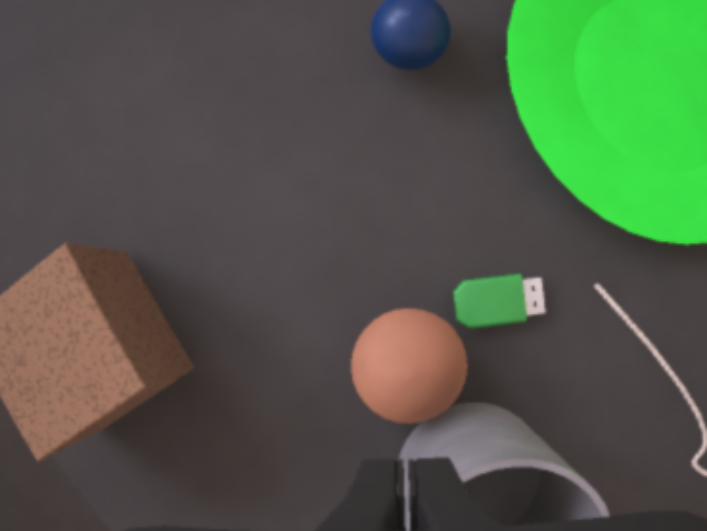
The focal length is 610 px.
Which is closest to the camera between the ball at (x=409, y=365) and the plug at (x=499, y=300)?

ball

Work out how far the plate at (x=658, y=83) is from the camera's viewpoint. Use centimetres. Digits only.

31.8

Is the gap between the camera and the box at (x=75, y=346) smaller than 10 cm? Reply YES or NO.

NO

